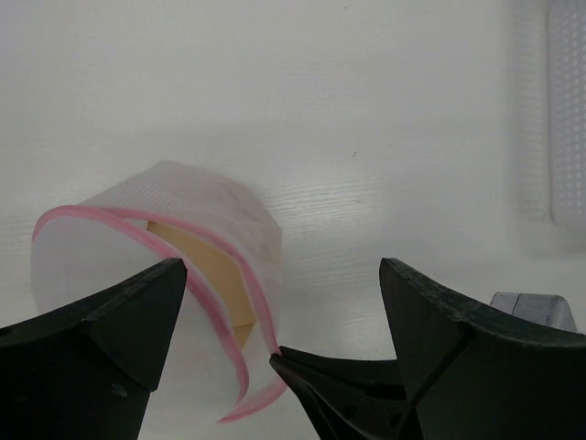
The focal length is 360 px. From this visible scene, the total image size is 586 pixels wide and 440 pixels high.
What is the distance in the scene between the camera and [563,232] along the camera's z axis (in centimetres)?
45.3

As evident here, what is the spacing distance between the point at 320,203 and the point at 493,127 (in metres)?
0.234

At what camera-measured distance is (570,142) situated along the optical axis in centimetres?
40.6

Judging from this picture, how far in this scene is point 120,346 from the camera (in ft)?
0.315

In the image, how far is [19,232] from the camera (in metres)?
0.301

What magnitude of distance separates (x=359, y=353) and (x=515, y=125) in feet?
1.075

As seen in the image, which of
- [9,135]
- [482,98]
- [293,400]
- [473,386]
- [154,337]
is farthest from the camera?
[482,98]

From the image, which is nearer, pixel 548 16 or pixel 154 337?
pixel 154 337

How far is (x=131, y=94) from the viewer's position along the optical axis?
320 millimetres

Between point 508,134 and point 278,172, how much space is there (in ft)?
0.943

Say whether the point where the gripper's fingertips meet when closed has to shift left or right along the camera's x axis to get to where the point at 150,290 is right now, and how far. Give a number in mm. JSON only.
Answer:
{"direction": "left", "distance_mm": 41}

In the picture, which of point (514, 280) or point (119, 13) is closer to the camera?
point (119, 13)

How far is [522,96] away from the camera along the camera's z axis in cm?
43.1

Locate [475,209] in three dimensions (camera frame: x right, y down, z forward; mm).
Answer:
(211, -18, 418)

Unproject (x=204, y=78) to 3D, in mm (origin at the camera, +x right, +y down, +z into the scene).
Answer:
(-86, -138, 336)

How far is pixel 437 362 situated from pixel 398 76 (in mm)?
362

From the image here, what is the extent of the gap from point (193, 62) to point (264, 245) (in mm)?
184

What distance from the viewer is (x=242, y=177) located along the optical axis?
0.348m

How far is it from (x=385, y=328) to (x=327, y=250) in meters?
0.111

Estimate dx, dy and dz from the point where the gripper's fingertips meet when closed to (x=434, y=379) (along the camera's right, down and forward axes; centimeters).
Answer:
(4.3, 2.5, -5.5)

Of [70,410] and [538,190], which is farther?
[538,190]

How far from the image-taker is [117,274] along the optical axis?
0.681 ft

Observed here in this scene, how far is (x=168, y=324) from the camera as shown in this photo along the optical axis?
5.14 inches

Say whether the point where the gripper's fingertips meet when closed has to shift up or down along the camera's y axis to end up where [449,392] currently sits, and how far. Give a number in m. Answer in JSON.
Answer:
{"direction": "down", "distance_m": 0.024}

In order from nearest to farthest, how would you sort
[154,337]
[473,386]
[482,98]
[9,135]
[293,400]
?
1. [473,386]
2. [154,337]
3. [9,135]
4. [293,400]
5. [482,98]

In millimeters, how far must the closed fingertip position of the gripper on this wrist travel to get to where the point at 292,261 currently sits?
215

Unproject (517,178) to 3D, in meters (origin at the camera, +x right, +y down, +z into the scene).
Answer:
(0.271, -0.057, 0.432)
